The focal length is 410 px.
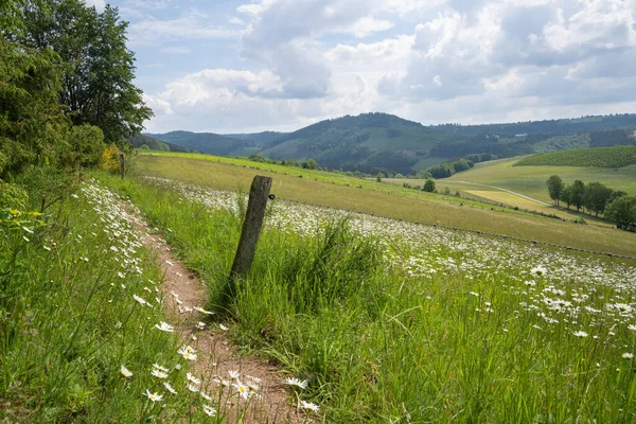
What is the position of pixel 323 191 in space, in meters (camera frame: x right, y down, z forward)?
(0.82, -2.90, 56.91)

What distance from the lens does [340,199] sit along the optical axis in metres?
48.7

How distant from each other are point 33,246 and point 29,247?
63 mm

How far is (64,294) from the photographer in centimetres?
322

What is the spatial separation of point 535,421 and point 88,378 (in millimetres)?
2801

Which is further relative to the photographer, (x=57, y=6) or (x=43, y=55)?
(x=57, y=6)

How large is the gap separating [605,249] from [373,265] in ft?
113

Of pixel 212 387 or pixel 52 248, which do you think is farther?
pixel 52 248

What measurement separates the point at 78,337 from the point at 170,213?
948 centimetres

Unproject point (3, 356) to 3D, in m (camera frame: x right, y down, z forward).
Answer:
(-1.78, 0.82, 2.29)

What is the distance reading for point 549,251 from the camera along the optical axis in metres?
18.9

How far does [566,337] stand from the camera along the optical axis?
4422mm

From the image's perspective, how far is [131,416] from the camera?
222 cm

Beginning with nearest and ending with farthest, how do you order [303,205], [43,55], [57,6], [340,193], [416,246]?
[43,55] → [416,246] → [303,205] → [57,6] → [340,193]

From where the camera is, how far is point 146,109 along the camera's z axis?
40.2m

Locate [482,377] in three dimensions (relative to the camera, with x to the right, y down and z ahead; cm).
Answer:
(124, 125, 305)

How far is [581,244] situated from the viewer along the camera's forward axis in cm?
3431

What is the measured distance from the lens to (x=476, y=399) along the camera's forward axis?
2.80 meters

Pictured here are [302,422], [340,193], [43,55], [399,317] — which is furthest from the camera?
[340,193]

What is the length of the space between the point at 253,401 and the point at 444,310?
9.27 feet

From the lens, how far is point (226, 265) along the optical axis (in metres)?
6.11

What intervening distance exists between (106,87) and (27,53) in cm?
3421

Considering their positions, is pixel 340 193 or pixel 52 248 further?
pixel 340 193
